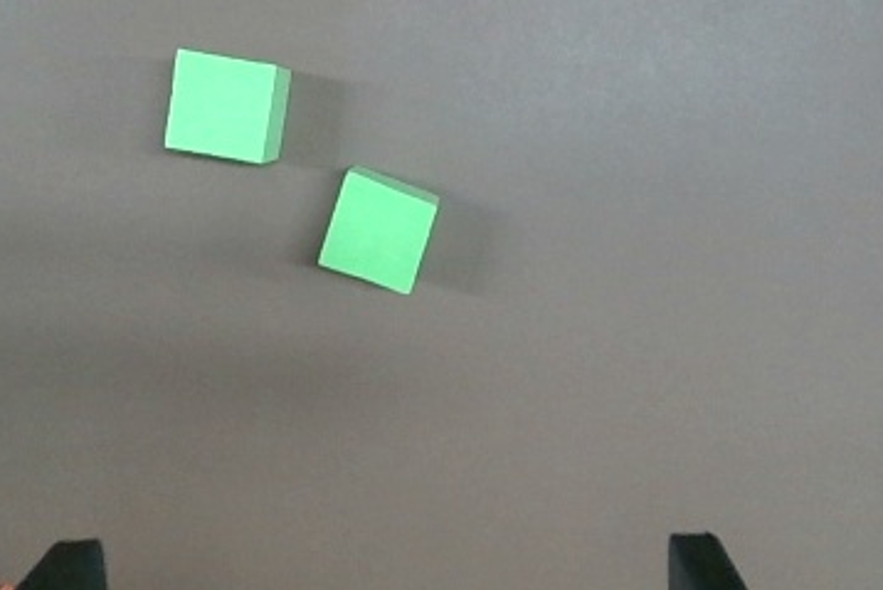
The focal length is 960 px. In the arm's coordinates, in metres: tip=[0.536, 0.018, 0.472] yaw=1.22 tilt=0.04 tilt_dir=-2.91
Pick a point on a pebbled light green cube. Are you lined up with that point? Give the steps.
Pebbled light green cube: pixel (228, 99)
Spot straight below the gripper: (449, 232)
Offset right in the picture ≈ -0.131 m
Offset up in the picture ≈ 0.088 m
Picture right, in the arm's axes = (cos(yaw), sin(yaw)) = (cos(1.22), sin(1.22)) = (0.344, 0.939)
Picture up, in the arm's axes = (-sin(yaw), cos(yaw)) = (-0.939, 0.344)
Move = offset right × picture right + offset up × picture up = -0.131 × (0.344, 0.939) + 0.088 × (-0.939, 0.344) = (-0.128, -0.093) m
Goal = tip + move = (0.536, 0.018) + (-0.128, -0.093) = (0.408, -0.075) m
Length of the move = √((-0.128)² + (-0.093)²) = 0.158 m
Lined up (within 0.02 m)? 0.158 ≥ 0.02, so no
